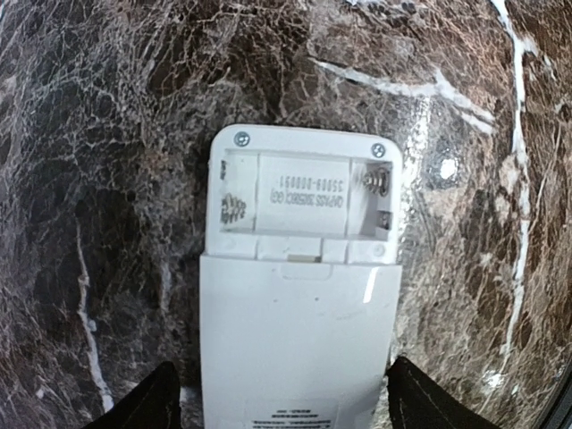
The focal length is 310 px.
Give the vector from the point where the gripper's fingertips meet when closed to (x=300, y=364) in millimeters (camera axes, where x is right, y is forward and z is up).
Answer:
(4, -15, 13)

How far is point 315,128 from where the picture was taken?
91 millimetres

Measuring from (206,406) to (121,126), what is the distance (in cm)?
9.2

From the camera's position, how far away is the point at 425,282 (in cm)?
9.5

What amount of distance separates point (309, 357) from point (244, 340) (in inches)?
0.73

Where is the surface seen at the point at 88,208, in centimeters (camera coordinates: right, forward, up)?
(-6.5, 9.0, 0.2)

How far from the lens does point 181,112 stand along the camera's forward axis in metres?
0.089

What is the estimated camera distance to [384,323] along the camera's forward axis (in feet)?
0.255

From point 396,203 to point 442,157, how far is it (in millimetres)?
32

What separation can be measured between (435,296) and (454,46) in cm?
9.3

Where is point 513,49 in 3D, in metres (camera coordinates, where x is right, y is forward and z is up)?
(0.100, 0.090, 0.071)

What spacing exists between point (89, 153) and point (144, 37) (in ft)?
0.145

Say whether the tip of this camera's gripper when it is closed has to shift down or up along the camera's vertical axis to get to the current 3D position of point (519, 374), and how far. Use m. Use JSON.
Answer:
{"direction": "down", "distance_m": 0.022}

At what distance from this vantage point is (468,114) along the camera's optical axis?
92mm

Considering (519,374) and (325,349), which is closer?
(325,349)

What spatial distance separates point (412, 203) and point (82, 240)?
112 mm

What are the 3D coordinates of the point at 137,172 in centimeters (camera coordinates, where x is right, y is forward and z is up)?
(-4.5, 9.0, 1.4)

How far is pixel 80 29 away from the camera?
0.086 m

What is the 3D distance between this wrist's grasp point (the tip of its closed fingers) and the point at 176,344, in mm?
39

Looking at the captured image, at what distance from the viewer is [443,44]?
0.294ft

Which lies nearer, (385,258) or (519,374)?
(385,258)

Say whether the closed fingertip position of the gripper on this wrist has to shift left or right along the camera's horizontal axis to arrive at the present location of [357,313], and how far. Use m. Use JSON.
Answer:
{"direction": "right", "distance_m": 0.018}

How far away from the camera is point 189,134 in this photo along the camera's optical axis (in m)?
0.090

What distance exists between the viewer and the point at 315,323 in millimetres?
77
